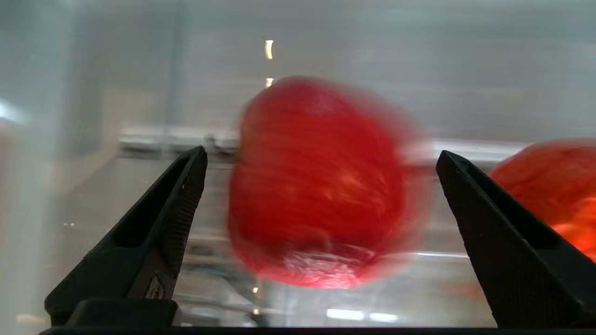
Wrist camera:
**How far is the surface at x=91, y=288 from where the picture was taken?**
6.4 centimeters.

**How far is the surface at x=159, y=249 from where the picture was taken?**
7.8 centimeters.

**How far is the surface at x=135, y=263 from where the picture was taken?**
7.0 centimeters.

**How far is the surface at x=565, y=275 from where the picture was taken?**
6.8 centimeters.

